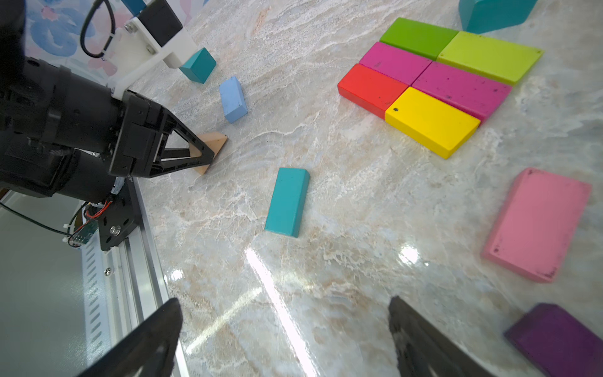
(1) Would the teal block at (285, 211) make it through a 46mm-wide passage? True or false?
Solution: True
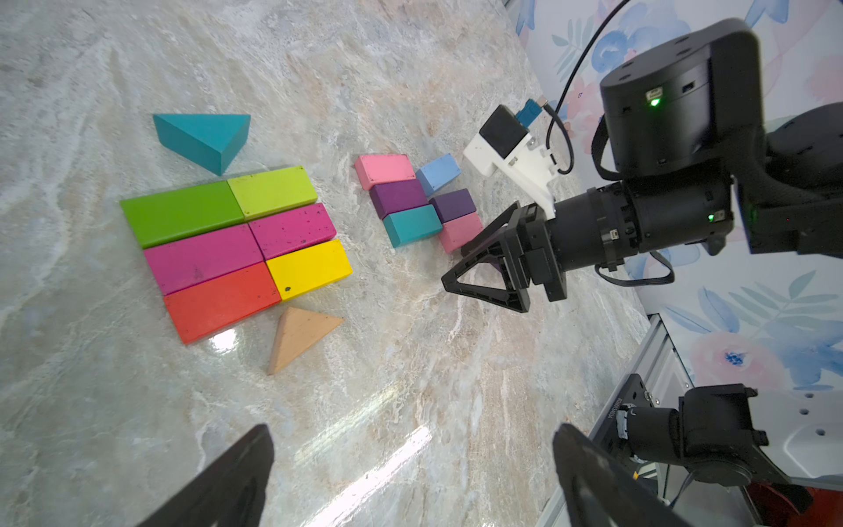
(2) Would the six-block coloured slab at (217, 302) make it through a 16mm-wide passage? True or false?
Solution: False
